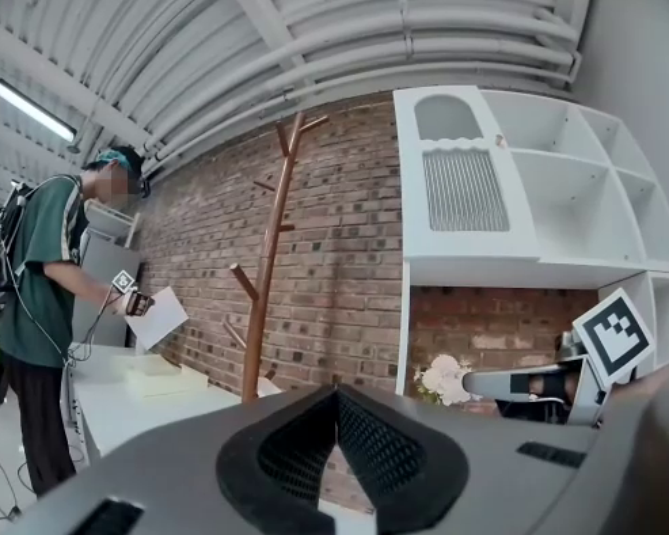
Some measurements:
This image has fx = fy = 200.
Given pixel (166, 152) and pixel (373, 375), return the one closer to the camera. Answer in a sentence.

It's pixel (373, 375).

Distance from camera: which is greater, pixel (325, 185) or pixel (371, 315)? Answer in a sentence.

I think pixel (325, 185).

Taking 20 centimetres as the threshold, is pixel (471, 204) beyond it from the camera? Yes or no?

Yes.

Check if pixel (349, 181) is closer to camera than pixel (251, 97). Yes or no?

Yes.

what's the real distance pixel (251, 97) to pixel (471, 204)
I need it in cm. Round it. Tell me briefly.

About 158 centimetres apart.

